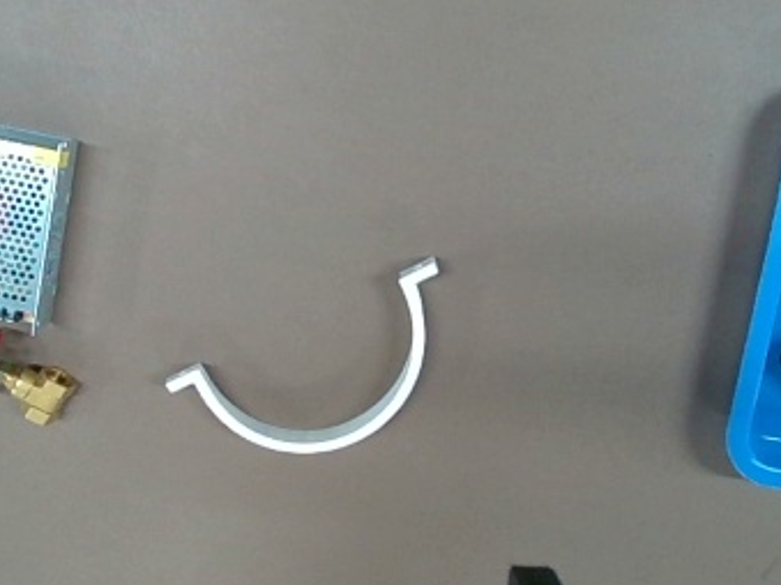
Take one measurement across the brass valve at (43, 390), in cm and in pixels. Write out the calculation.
Physical span ≈ 4.8 cm
Endpoints: (13, 361), (61, 408)
Apparent span = sqrt((61 - 13)^2 + (408 - 361)^2) = 67 px
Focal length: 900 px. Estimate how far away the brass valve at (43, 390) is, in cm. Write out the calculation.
Depth = focal length * physical span / apparent span = 900 * 4.8 / 67 = 64.5 cm
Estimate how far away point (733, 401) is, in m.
0.575
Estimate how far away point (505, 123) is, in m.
0.580
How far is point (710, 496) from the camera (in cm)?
61.9
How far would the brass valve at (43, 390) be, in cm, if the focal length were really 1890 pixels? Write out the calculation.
Depth = focal length * physical span / apparent span = 1890 * 4.8 / 67 = 135.4 cm
